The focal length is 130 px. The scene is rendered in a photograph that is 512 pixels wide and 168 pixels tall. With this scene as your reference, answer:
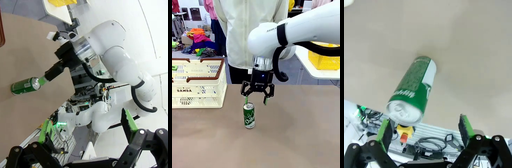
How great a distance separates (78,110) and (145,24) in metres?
3.44

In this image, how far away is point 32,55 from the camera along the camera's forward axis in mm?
641

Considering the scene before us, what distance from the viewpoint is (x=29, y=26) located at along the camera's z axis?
64.5 cm

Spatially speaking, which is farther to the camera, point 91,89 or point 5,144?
point 91,89

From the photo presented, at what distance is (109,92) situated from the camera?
312.0cm

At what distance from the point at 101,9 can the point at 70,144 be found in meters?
4.21

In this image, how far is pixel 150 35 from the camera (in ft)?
11.91

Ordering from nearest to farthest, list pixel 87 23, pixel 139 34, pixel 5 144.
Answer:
pixel 5 144, pixel 139 34, pixel 87 23

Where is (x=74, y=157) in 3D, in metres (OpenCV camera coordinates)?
(-0.210, 1.714, 2.608)

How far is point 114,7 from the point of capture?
12.034ft

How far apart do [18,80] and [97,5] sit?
430.7 centimetres

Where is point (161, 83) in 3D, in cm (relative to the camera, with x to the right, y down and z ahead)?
(283.0, -2.9, 401.6)

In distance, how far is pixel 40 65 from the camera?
0.69m

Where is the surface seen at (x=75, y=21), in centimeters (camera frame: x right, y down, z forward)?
(-24.6, -189.8, 353.4)

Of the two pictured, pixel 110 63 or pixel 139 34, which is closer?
pixel 110 63

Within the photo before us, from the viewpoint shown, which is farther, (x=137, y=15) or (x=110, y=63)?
(x=137, y=15)

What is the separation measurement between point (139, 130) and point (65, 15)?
142.7 cm

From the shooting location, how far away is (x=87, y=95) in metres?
2.88

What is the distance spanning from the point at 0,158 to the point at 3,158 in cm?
1.4

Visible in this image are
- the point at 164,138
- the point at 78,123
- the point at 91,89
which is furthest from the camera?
the point at 91,89

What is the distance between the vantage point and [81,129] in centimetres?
330.6

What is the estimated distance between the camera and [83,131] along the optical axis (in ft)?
11.20

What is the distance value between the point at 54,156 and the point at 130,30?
4.17 m
